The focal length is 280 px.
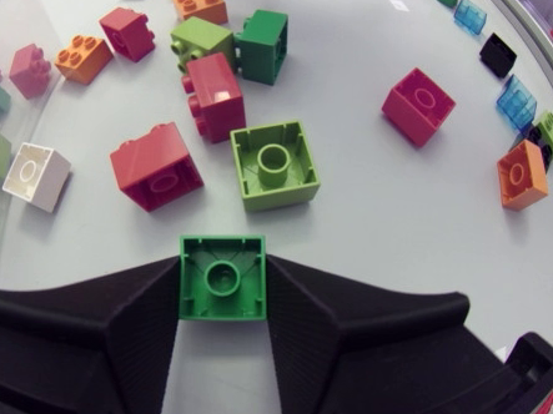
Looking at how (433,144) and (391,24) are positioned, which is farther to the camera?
(391,24)

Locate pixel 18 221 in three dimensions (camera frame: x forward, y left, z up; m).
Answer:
(0.119, 0.155, -0.012)

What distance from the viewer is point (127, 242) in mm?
122

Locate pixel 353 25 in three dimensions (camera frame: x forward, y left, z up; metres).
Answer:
(0.176, -0.065, 0.133)

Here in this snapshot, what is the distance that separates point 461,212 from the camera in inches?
5.32

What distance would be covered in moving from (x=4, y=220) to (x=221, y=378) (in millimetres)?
159

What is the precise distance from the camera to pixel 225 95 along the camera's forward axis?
11.2cm

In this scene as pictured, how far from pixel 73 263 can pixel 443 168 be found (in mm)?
208

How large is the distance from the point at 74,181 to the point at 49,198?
0.063 ft

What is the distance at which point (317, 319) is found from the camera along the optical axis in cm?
5.4

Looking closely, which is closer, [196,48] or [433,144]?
[196,48]

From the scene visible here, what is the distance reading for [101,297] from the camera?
0.05 meters

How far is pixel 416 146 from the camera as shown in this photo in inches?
5.72

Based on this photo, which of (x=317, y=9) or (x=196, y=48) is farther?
(x=317, y=9)

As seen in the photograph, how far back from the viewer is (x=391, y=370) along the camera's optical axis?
0.04 meters

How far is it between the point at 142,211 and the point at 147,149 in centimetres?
3.8

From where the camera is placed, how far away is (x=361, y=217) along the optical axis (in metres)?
0.13

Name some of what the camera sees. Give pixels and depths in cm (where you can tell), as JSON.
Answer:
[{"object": "smooth white table", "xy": [371, 208], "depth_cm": 13.3}, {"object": "red brick", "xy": [156, 166], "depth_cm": 10.1}, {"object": "small green brick", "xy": [222, 281], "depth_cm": 10.1}, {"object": "lime brick", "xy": [274, 165]}]
